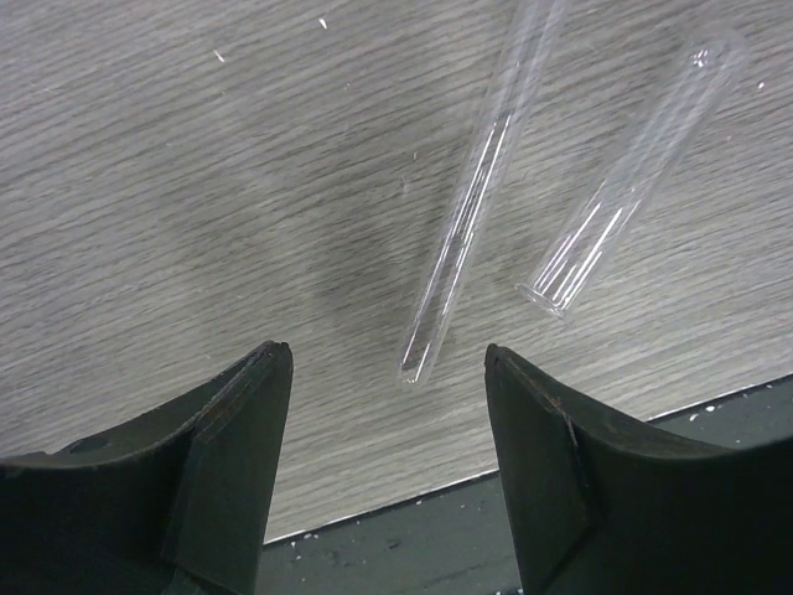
Estimate how far the tube near <714, 56> sits to the left or right of the gripper tips.
right 10.7 cm
If we only count the gripper's forward direction, how far is the tube near <714, 56> from the fingertips?
7.8 cm
